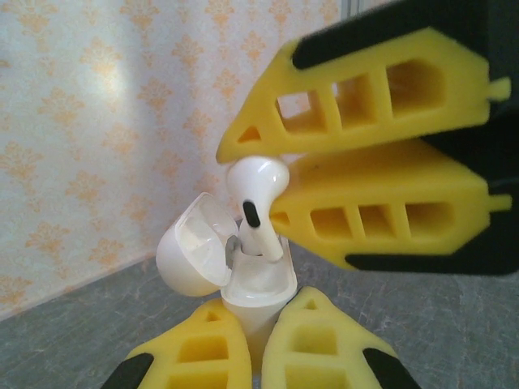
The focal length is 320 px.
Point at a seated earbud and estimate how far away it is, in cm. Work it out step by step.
Position in the image: (256, 178)
Endpoints: (252, 238), (260, 156)
Size in the image = sqrt((260 - 252)^2 + (238 - 156)^2) = 82 px
Actual size: about 2.2 cm
Depth = focal length * actual size / size in the image = 320 * 2.2 / 82 = 8.6 cm
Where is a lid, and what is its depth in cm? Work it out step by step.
Position in the image: (191, 265)
Endpoints: (173, 224), (230, 277)
Size in the image = sqrt((230 - 173)^2 + (277 - 224)^2) = 78 px
Actual size: about 2.1 cm
Depth = focal length * actual size / size in the image = 320 * 2.1 / 78 = 8.6 cm
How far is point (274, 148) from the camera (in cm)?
7.9
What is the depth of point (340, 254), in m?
0.088
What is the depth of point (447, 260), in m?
0.077
